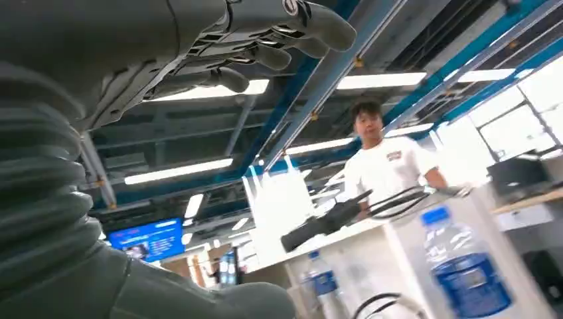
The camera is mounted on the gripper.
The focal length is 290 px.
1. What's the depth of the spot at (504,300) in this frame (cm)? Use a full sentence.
Measured from the camera, the spot at (504,300) is 28.0 cm away.
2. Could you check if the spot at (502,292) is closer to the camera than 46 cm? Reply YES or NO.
YES.
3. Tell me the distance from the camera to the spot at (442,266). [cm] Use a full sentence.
The spot at (442,266) lies at roughly 31.2 cm from the camera.
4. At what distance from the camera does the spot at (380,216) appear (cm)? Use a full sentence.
From the viewpoint of this photo, the spot at (380,216) is 40.0 cm away.
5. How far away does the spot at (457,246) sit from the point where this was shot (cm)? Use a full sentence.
The range from the camera to the spot at (457,246) is 30.9 cm.
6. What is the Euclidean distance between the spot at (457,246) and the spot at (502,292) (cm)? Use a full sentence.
In the real scene, the spot at (457,246) and the spot at (502,292) are separated by 5.6 cm, point to point.
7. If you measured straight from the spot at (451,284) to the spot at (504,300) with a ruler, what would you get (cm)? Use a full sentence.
The spot at (451,284) and the spot at (504,300) sit about 4.7 cm from each other.
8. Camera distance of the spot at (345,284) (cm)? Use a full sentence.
The estimated depth of the spot at (345,284) from the camera is 75.6 cm.
